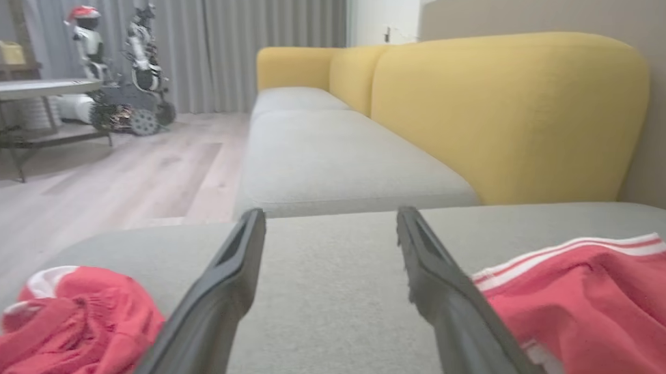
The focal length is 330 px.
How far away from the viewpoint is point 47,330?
0.246 m

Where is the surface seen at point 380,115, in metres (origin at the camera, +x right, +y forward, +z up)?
(0.221, 1.578, 0.337)

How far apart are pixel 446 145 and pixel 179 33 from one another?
3257mm

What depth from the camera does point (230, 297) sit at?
76 millimetres

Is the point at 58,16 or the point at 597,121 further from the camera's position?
the point at 58,16

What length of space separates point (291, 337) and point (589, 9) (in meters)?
1.102

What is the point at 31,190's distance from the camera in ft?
4.966

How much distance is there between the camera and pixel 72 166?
1.834 meters

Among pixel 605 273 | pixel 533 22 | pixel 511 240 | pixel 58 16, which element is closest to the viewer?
pixel 605 273

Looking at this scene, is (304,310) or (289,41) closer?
(304,310)

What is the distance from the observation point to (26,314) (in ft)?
0.901

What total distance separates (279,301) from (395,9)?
227.6 cm

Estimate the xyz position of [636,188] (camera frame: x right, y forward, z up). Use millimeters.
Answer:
(710, 763, -4)

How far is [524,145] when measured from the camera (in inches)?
28.29

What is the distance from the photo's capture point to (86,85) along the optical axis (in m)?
1.767

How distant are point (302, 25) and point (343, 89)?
1.616 m

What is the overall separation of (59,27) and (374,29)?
9.754 ft

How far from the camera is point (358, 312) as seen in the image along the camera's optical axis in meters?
0.326

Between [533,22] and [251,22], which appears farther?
[251,22]

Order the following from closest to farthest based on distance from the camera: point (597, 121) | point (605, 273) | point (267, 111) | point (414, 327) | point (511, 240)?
1. point (605, 273)
2. point (414, 327)
3. point (511, 240)
4. point (597, 121)
5. point (267, 111)

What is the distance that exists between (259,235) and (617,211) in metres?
0.735

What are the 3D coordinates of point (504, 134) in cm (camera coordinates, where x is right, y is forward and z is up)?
(38.8, 75.7, 12.0)

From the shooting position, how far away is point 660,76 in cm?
70.7
